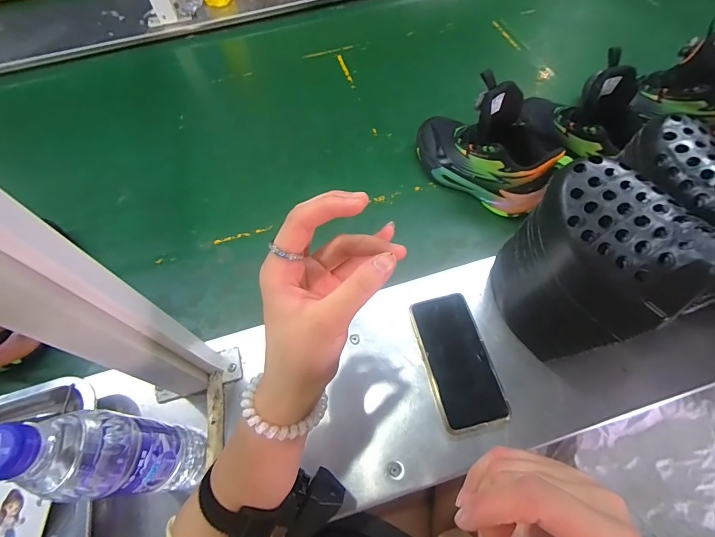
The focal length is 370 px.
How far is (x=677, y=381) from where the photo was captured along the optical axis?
438mm

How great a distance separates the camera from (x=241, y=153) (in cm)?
66.3

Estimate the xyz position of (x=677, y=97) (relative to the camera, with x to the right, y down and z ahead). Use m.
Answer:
(0.519, -0.277, 0.591)

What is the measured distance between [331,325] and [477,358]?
0.289m

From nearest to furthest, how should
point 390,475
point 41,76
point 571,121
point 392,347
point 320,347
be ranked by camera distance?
point 320,347 → point 390,475 → point 392,347 → point 571,121 → point 41,76

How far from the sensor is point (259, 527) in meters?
0.284

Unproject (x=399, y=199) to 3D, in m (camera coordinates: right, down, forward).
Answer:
(0.071, -0.116, 0.614)

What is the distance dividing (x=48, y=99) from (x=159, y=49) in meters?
0.287

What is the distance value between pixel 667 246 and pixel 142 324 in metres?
0.413

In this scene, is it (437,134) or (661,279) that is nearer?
(661,279)

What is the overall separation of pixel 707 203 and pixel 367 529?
1.709 ft

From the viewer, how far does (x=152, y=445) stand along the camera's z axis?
1.041ft

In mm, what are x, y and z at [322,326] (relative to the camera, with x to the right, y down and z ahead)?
(-20, 34, 212)

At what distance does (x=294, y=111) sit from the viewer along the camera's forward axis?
0.732 m

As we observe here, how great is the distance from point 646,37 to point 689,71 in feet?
1.130

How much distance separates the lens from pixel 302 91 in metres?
0.768

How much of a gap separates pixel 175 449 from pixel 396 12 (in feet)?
3.412

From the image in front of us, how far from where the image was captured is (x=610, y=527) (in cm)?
15.5

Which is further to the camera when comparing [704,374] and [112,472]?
[704,374]

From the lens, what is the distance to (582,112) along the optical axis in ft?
1.823

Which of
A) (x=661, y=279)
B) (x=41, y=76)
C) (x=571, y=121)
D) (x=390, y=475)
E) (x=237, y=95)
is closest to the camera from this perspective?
(x=661, y=279)

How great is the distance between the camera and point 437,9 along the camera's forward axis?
92.5cm

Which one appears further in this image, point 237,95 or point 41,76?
point 41,76
